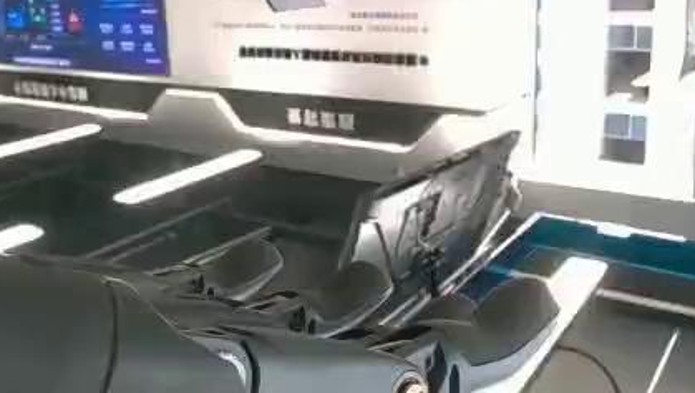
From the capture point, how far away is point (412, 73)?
16.185 feet

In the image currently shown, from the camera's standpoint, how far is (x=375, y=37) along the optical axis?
501.2 centimetres

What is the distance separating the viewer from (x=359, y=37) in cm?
507.1

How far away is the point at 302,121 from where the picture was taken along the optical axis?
17.507 feet

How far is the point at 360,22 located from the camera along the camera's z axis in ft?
16.553

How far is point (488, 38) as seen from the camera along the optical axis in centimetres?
465.0

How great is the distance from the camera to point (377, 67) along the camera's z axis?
5047 millimetres
